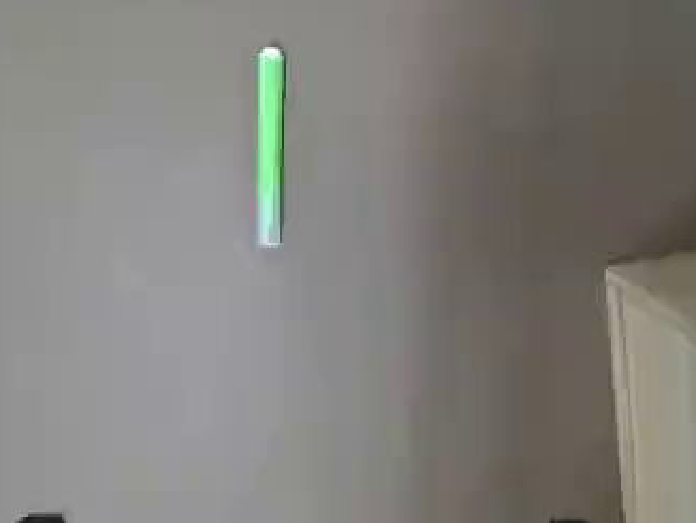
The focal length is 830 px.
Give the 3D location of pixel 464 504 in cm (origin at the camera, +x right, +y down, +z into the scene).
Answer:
(8.4, 17.5, 59.5)

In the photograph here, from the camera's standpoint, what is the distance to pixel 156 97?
1.812 ft

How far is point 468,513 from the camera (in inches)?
23.46

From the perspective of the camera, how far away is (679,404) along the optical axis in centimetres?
46.3

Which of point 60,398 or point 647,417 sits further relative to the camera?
point 60,398

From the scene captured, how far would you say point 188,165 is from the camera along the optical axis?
1.835 ft

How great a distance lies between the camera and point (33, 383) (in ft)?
1.922

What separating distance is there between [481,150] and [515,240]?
6.5 cm

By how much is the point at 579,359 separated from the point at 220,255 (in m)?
0.259

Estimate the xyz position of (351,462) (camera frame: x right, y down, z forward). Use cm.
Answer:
(0.2, 14.3, 59.1)

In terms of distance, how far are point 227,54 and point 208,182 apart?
86 millimetres

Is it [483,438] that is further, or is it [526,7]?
[483,438]

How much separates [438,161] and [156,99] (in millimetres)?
192

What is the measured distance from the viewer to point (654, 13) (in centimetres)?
53.8

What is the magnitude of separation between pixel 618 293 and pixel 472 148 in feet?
0.451

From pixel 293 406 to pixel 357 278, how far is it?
0.102 m

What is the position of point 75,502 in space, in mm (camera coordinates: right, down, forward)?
(-197, 175, 600)

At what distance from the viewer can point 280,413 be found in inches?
23.07

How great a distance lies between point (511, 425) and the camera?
1.919 feet

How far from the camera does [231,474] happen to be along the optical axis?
1.949 ft
